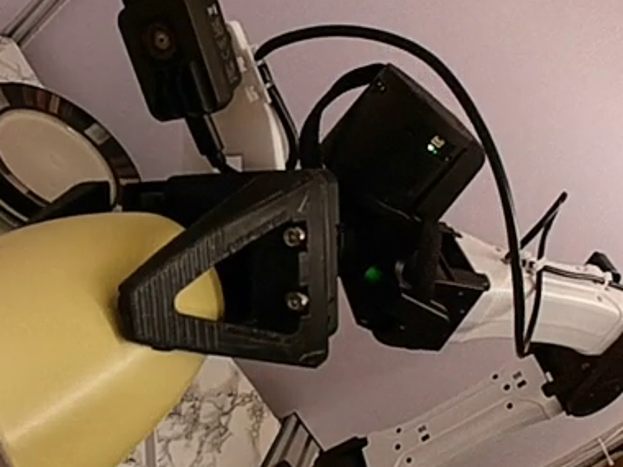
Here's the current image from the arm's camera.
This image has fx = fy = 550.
Prompt: What's the camera's distance to the point at <187, 379>?
Response: 15.6 centimetres

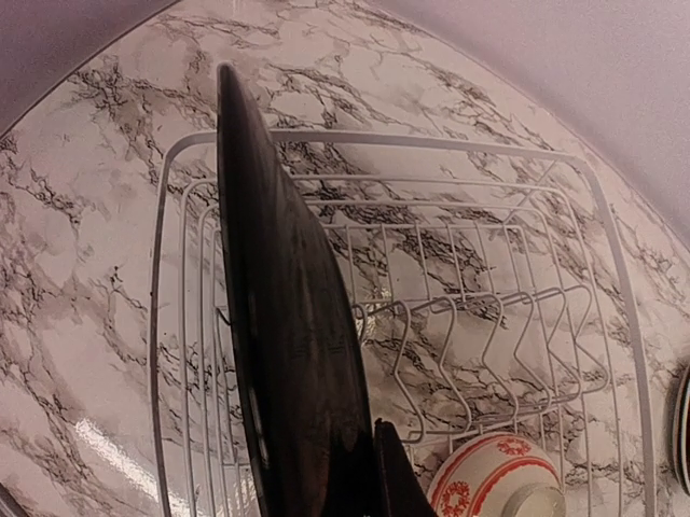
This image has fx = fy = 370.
Prompt: What's the camera's distance to the point at <372, 39>?
Response: 42.0 centimetres

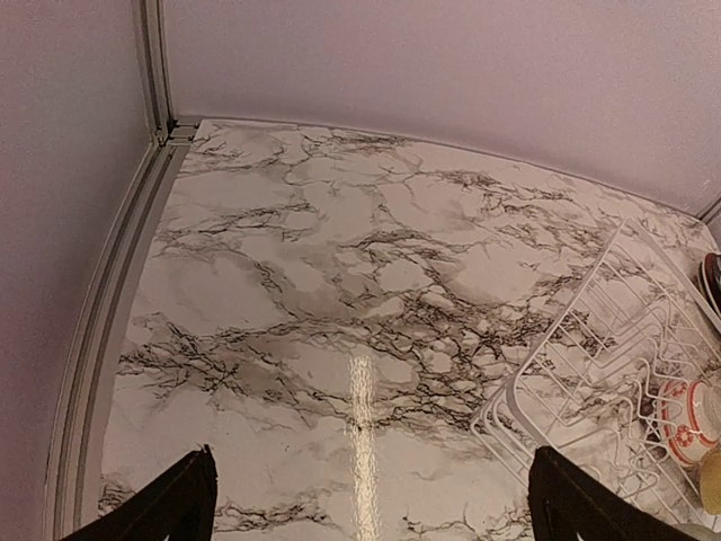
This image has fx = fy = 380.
Prompt: What's the camera's distance to the point at <80, 504>?
Response: 20.6 centimetres

